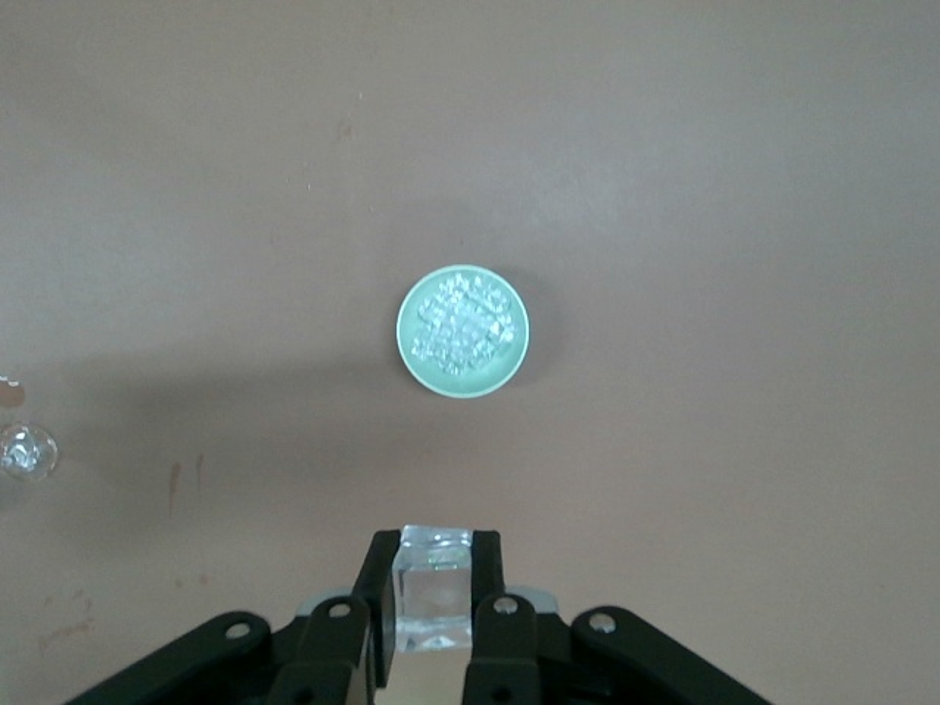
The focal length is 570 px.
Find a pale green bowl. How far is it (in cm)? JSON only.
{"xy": [467, 385], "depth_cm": 60.3}
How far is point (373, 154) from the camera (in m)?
0.60
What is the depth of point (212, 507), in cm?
67.1
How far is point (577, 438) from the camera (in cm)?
64.2
